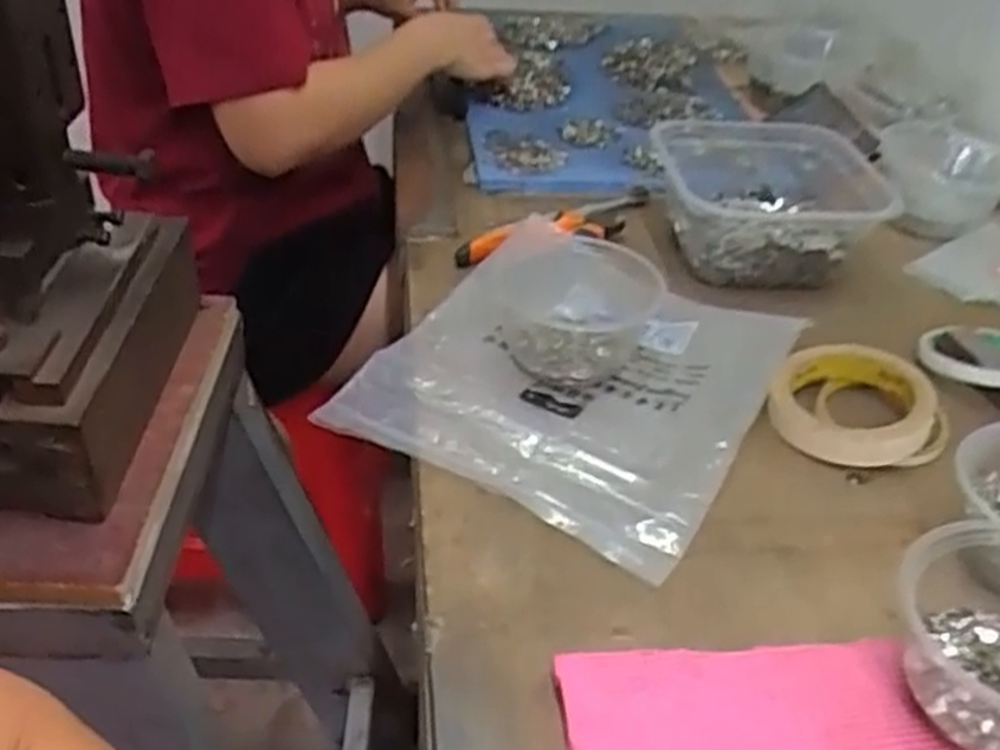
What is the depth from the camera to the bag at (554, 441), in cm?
61.8
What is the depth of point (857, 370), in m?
0.592
